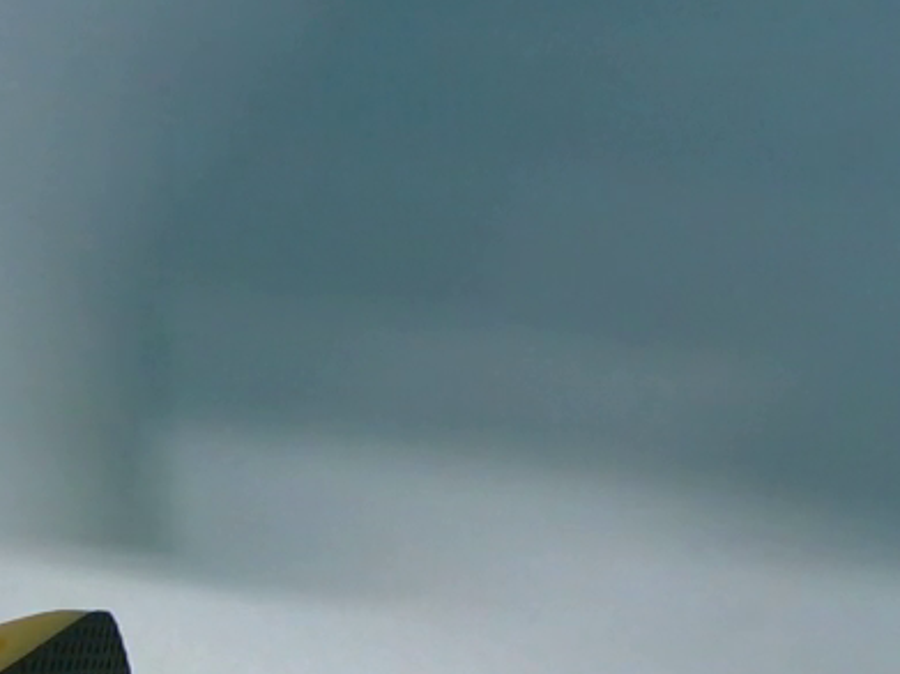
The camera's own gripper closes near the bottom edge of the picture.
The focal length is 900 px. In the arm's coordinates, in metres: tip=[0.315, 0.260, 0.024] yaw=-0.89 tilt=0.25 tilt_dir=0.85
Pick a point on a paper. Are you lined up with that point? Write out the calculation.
Paper: pixel (544, 636)
Going straight down, the gripper lands at: (564, 585)
Gap right in the image ~ -0.002 m
Gap up in the image ~ -0.007 m
Image right, in the arm's axes = (cos(yaw), sin(yaw)) = (cos(-0.89), sin(-0.89)) = (0.629, -0.777)
Image up, in the arm's axes = (-sin(yaw), cos(yaw)) = (0.777, 0.629)
Move = gap right * image right + gap up * image up = -0.002 * (0.629, -0.777) + (-0.007) * (0.777, 0.629) = (-0.007, -0.003) m
Target = tip + move = (0.315, 0.260) + (-0.007, -0.003) = (0.308, 0.257) m
Length of the move = sqrt((-0.007)**2 + (-0.003)**2) = 0.008 m
Lined up (within 0.02 m)? 0.008 < 0.02, so yes
